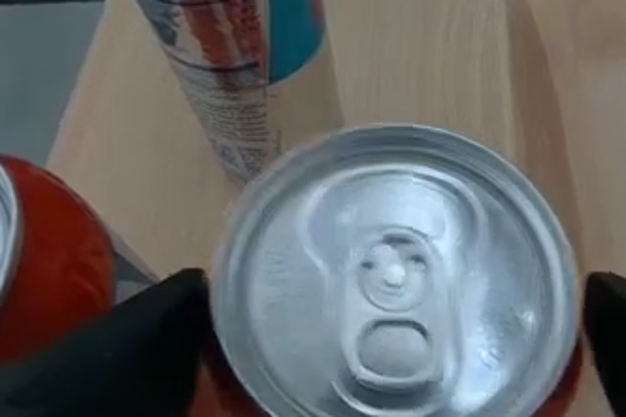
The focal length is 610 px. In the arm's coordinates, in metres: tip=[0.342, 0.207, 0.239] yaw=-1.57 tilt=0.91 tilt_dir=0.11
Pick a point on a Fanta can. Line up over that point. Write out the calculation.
Fanta can: at (393, 323)
Where the gripper would land: (413, 305)
Error right in the image: about -0.002 m
Error up in the image: about -0.009 m
Image right, in the arm's axes = (cos(yaw), sin(yaw)) = (cos(-1.57), sin(-1.57)) = (0.001, -1.000)
Image up, in the arm's axes = (-sin(yaw), cos(yaw)) = (1.000, 0.001)
Move = error right * image right + error up * image up = -0.002 * (0.001, -1.000) + (-0.009) * (1.000, 0.001) = (-0.009, 0.002) m
Goal = tip + move = (0.342, 0.207) + (-0.009, 0.002) = (0.333, 0.209) m
Length of the move = sqrt((-0.009)^2 + 0.002^2) = 0.009 m
Lined up already (within 0.02 m)? 0.009 < 0.02, so yes
